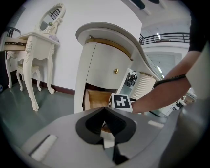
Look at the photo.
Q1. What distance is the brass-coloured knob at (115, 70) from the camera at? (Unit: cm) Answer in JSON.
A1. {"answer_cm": 24.7}

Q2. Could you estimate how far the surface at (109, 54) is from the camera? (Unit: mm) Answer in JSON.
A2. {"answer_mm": 218}

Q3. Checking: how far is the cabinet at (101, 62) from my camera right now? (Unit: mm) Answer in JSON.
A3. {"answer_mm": 231}

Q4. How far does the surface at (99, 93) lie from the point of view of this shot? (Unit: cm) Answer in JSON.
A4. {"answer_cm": 37.5}

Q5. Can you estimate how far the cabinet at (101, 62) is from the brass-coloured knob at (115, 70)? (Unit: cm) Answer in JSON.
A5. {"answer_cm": 8.3}

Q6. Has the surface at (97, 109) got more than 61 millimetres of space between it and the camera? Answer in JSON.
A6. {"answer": true}

